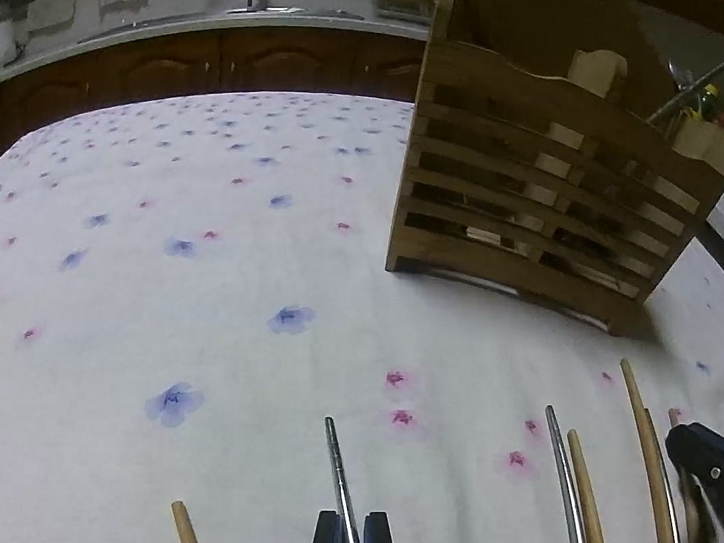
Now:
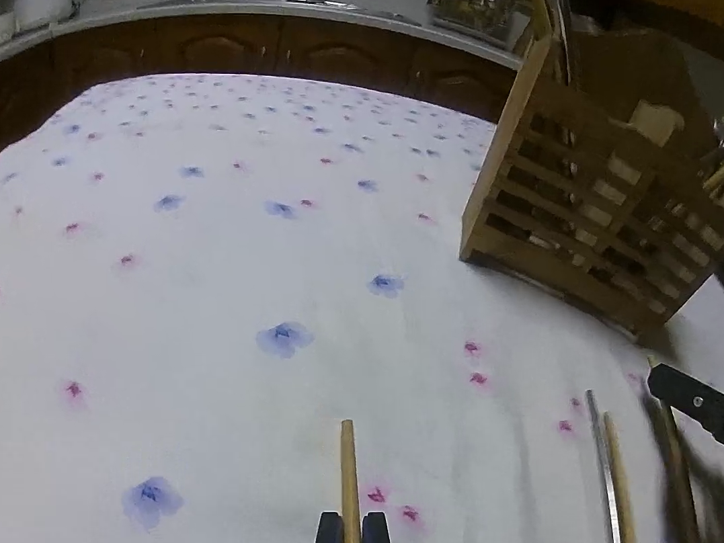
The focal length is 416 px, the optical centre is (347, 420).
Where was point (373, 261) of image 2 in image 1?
[279, 291]
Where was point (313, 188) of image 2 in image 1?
[220, 216]
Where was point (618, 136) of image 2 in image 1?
[547, 94]
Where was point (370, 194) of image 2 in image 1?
[282, 212]
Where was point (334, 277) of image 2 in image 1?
[232, 319]
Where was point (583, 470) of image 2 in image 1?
[541, 509]
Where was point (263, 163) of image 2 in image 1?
[170, 196]
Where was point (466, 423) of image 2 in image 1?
[385, 476]
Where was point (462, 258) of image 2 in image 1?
[389, 269]
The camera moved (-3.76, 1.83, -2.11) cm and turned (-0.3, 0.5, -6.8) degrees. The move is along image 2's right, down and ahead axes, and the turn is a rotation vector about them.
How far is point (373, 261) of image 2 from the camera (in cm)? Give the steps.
Match in image 1: (279, 291)
Lens distortion: too large to triangulate
Depth ≈ 19.6 cm
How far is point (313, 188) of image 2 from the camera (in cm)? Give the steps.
Match in image 1: (220, 216)
Lens distortion: too large to triangulate
Depth ≈ 22.2 cm
